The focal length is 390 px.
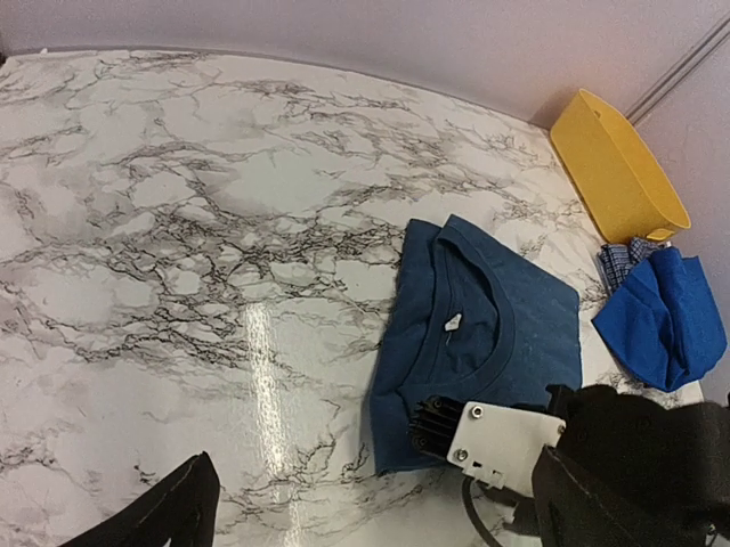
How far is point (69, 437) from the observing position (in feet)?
0.64

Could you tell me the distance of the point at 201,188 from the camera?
324 mm

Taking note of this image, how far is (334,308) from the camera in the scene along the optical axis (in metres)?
0.32

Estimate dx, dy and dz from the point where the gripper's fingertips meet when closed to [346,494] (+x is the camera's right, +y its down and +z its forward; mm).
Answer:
(-20, 104, 162)

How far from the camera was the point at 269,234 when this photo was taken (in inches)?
13.04

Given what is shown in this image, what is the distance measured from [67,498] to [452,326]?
338 millimetres

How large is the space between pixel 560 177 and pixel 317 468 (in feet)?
1.99

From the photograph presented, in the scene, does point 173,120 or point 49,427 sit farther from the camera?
point 173,120

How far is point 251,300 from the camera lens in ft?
0.98

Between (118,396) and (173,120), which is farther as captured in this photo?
(173,120)

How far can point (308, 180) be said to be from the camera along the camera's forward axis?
377mm

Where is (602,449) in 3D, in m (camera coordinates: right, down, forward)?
(0.091, 0.066, 0.123)

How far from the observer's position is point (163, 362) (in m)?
0.25

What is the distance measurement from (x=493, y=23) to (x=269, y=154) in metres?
0.41

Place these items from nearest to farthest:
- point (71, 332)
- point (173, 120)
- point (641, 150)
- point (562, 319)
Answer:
point (71, 332) → point (173, 120) → point (562, 319) → point (641, 150)

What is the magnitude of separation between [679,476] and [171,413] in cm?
28.6

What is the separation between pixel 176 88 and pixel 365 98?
0.25m

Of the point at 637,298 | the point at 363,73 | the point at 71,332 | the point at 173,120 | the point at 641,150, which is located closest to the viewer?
the point at 71,332

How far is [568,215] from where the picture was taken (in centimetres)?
55.7

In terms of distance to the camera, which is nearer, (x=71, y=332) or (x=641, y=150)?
(x=71, y=332)

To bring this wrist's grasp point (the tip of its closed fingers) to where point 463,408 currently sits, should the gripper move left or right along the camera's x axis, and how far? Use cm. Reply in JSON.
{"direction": "right", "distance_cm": 4.8}

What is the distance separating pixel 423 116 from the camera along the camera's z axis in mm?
516

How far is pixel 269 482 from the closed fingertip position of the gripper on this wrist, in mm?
186

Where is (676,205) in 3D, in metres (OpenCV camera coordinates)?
(0.589, -0.146, 0.574)

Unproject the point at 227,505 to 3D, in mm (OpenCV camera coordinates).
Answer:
(-99, 153, 220)

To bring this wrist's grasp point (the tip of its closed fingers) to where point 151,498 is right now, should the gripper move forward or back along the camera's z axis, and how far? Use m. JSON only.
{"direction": "back", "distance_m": 0.027}

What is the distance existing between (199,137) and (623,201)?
60.8 centimetres
